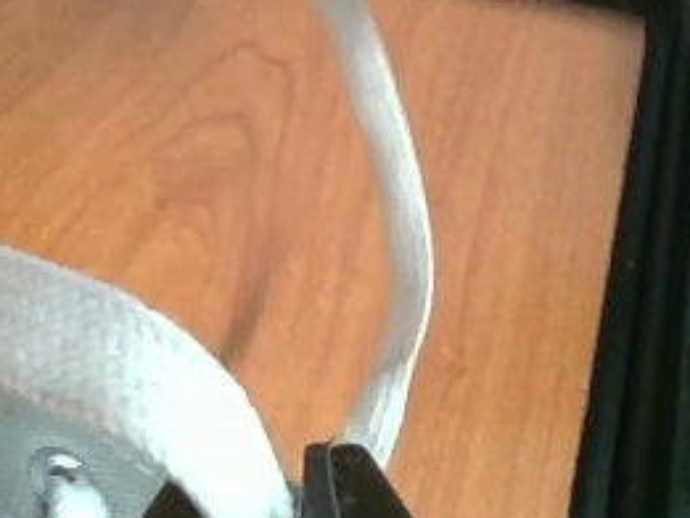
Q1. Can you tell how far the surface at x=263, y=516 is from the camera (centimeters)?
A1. 8.1 cm

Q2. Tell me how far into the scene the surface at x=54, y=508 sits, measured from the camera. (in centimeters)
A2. 12.4 cm

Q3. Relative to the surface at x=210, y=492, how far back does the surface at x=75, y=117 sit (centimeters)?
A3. 14.7 cm

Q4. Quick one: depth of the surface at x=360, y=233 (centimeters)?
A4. 27.7 cm

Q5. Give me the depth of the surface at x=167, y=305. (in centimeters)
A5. 22.5 cm

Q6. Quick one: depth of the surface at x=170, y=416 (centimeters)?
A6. 8.1 cm

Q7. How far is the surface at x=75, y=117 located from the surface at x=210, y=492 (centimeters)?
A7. 16.2 cm

